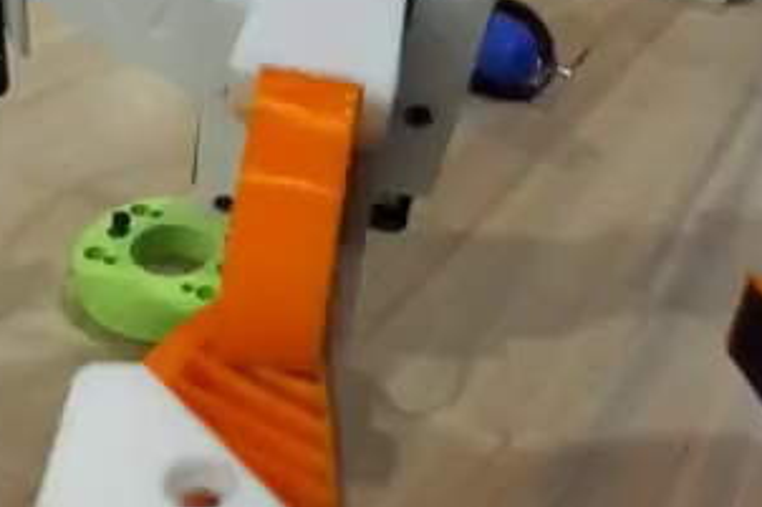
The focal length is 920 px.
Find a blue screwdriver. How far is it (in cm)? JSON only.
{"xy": [510, 46], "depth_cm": 60.0}
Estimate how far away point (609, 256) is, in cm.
48.7
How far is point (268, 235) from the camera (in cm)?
15.4
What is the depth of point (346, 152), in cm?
16.0
